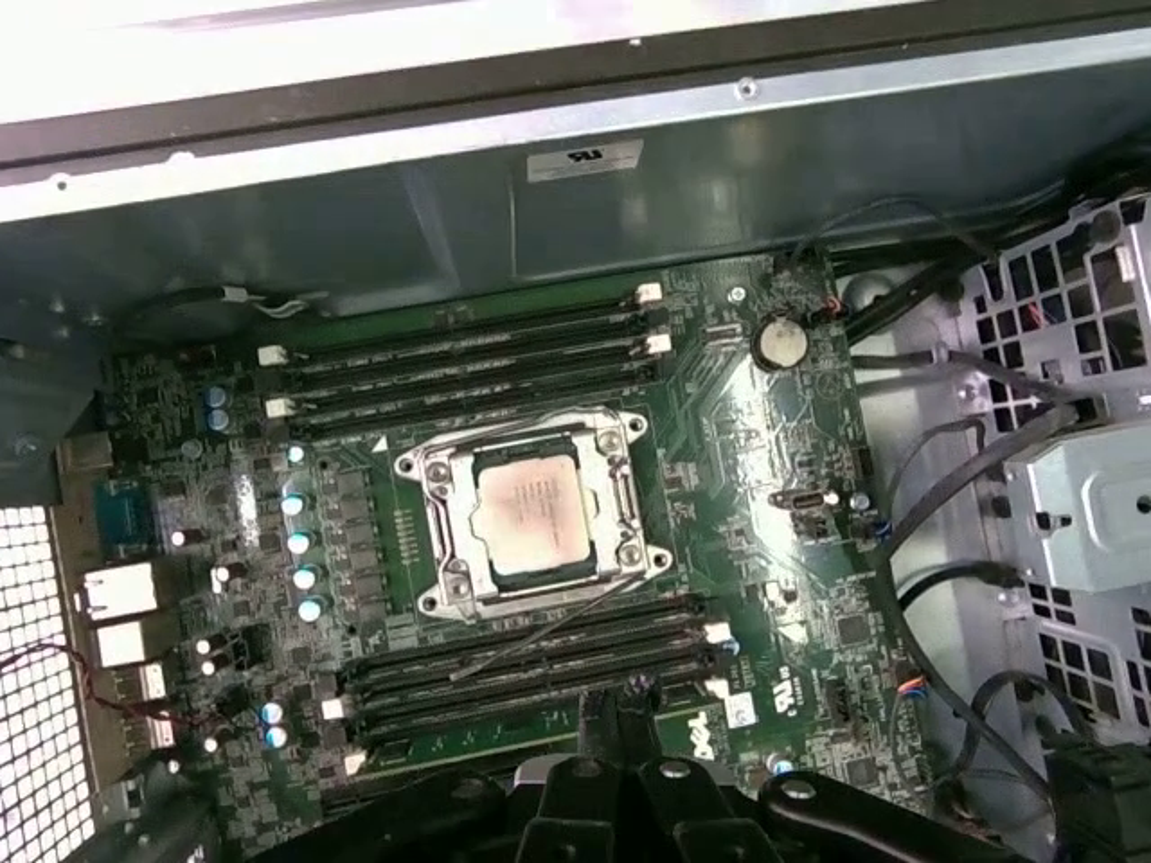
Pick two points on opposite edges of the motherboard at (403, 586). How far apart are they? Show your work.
True size ≈ 29.9 cm
Edge pixels: (95, 627), (882, 524)
Size in pixels = √((882 − 95)² + (627 − 524)²) = 794 px
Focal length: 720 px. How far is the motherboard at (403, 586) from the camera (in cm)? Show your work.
Depth = focal length × true size / size in pixels = 720 × 29.9 / 794 = 27.1 cm
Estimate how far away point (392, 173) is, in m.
0.148
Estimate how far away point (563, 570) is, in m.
0.286
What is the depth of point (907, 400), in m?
0.320
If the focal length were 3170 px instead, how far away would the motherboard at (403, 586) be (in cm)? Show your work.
Depth = focal length × true size / size in pixels = 3170 × 29.9 / 794 = 119.4 cm
